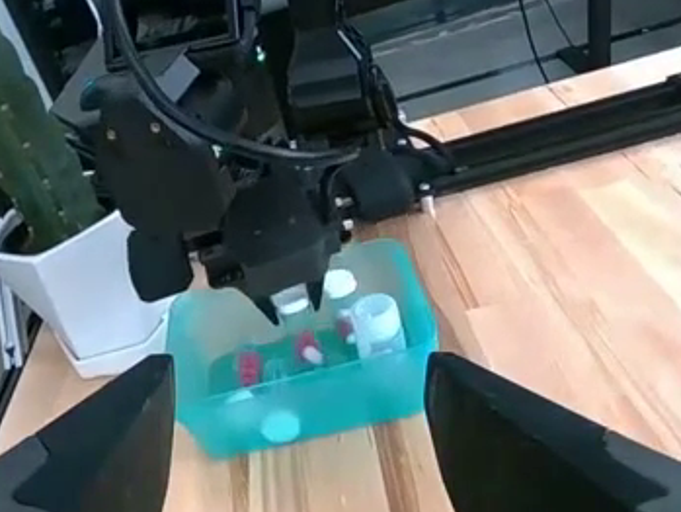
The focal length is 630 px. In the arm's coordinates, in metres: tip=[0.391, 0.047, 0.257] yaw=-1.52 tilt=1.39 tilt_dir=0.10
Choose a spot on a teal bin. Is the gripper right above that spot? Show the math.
Teal bin: at (324, 399)
Spot straight below the gripper: below the image
Gap right in the image ≈ -0.025 m
Gap up in the image ≈ 0.221 m
Image right, in the arm's axes = (cos(yaw), sin(yaw)) = (cos(-1.52), sin(-1.52)) = (0.051, -0.999)
Image up, in the arm's axes = (-sin(yaw), cos(yaw)) = (0.999, 0.051)
Move = gap right · image right + gap up · image up = -0.025 · (0.051, -0.999) + 0.221 · (0.999, 0.051) = (0.220, 0.036) m
New position = tip + move = (0.391, 0.047) + (0.220, 0.036) = (0.611, 0.083) m
Distance to move = √(0.220² + 0.036²) = 0.223 m
Lined up (within 0.02 m)? 0.223 ≥ 0.02, so no
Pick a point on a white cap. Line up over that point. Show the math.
White cap: at (334, 292)
Spot straight below the gripper: below the image
Gap right in the image ≈ -0.004 m
Gap up in the image ≈ 0.303 m
Image right, in the arm's axes = (cos(yaw), sin(yaw)) = (cos(-1.52), sin(-1.52)) = (0.051, -0.999)
Image up, in the arm's axes = (-sin(yaw), cos(yaw)) = (0.999, 0.051)
Move = gap right · image right + gap up · image up = -0.004 · (0.051, -0.999) + 0.303 · (0.999, 0.051) = (0.302, 0.019) m
New position = tip + move = (0.391, 0.047) + (0.302, 0.019) = (0.693, 0.066) m
Distance to move = √(0.302² + 0.019²) = 0.303 m
Already lined up (within 0.02 m)? 0.303 ≥ 0.02, so no
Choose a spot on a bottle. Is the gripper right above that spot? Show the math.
Bottle: at (377, 315)
Spot straight below the gripper: below the image
Gap right in the image ≈ 0.021 m
Gap up in the image ≈ 0.259 m
Image right, in the arm's axes = (cos(yaw), sin(yaw)) = (cos(-1.52), sin(-1.52)) = (0.051, -0.999)
Image up, in the arm's axes = (-sin(yaw), cos(yaw)) = (0.999, 0.051)
Move = gap right · image right + gap up · image up = 0.021 · (0.051, -0.999) + 0.259 · (0.999, 0.051) = (0.260, -0.008) m
New position = tip + move = (0.391, 0.047) + (0.260, -0.008) = (0.651, 0.039) m
Distance to move = √(0.260² + (-0.008)²) = 0.260 m
Lined up (within 0.02 m)? 0.260 ≥ 0.02, so no
